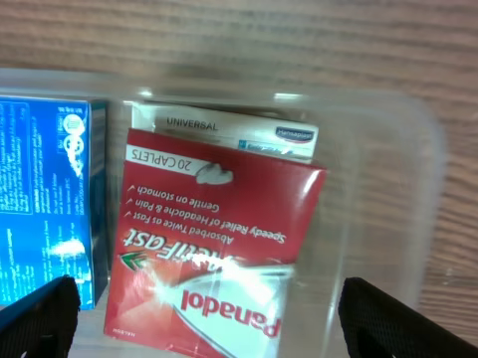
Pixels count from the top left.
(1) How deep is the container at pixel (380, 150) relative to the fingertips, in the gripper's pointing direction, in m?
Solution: 0.101m
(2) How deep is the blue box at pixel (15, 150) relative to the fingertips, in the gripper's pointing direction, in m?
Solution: 0.069m
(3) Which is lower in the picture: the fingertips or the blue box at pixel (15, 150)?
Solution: the fingertips
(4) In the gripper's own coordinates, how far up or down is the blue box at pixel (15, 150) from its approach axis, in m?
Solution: up 0.020m
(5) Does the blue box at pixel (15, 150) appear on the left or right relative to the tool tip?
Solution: left
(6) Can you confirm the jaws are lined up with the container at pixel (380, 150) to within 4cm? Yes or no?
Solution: no
